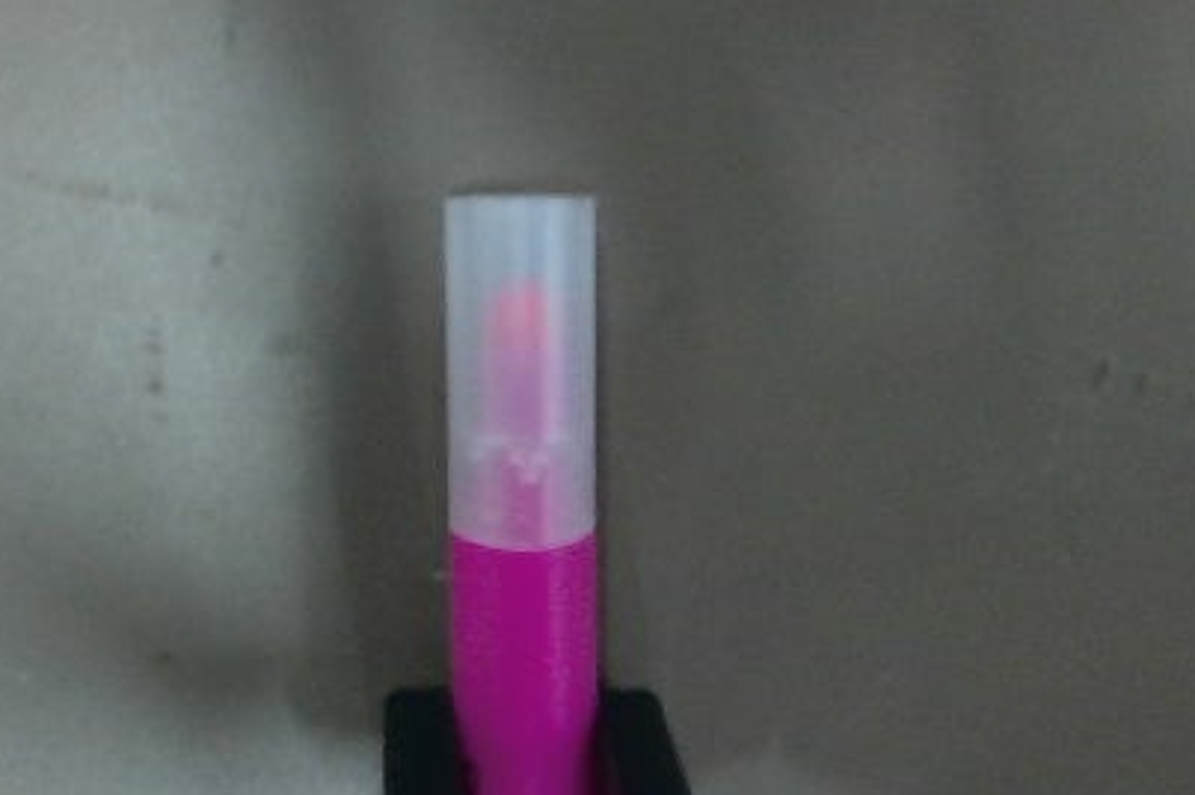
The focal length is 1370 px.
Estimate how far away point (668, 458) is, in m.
0.16
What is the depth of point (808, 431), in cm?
15.6
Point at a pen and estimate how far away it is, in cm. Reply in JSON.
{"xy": [520, 271], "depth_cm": 14.4}
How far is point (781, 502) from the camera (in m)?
0.16
